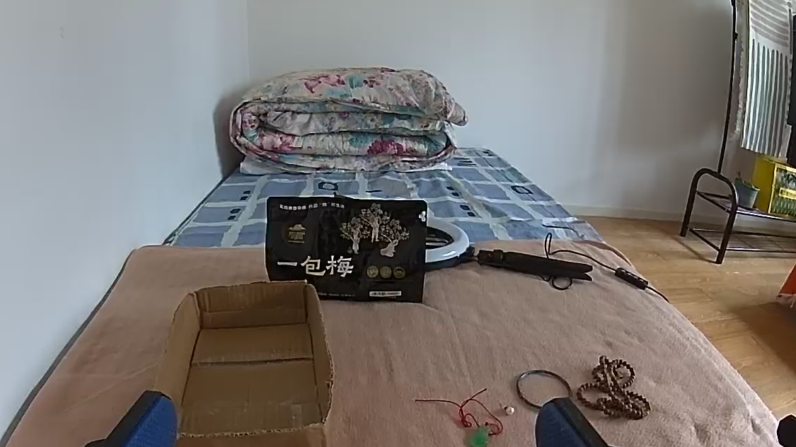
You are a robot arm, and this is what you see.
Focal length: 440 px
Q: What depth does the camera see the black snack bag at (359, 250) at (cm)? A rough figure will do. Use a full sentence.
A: Along the camera's viewing axis, the black snack bag at (359, 250) is 64 centimetres out.
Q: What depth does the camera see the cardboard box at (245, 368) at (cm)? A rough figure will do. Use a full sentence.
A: Along the camera's viewing axis, the cardboard box at (245, 368) is 50 centimetres out.
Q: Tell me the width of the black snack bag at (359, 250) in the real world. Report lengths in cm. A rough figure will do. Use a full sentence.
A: In reality, the black snack bag at (359, 250) is 15 centimetres wide.
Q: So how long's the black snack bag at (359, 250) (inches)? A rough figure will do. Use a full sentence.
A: From one end to the other, the black snack bag at (359, 250) is roughly 9 inches.
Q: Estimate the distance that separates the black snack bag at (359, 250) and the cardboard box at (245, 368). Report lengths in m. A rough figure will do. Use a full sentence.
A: A straight line from the black snack bag at (359, 250) to the cardboard box at (245, 368) would be 0.24 metres long.
